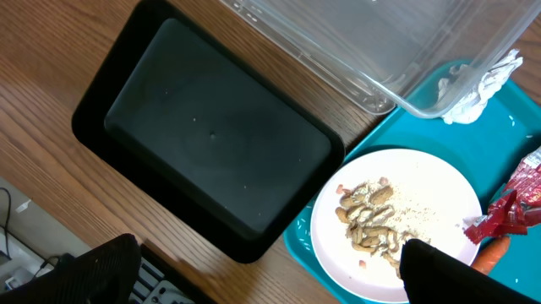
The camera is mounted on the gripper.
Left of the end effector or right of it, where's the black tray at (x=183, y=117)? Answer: left
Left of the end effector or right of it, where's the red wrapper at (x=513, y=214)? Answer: right
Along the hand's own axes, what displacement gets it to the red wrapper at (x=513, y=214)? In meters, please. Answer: right by 0.259, then down by 0.116, then forward by 0.162
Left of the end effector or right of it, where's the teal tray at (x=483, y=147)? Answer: right
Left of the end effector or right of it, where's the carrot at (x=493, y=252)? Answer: right
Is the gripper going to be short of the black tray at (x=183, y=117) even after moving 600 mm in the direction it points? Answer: no
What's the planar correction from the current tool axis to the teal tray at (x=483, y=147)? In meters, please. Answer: right by 0.237, then down by 0.056
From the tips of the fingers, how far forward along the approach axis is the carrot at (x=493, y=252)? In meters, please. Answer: 0.155
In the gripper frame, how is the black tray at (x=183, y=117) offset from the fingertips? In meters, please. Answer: left by 0.108, then down by 0.037, then forward by 0.248
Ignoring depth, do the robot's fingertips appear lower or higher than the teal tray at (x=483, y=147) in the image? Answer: lower
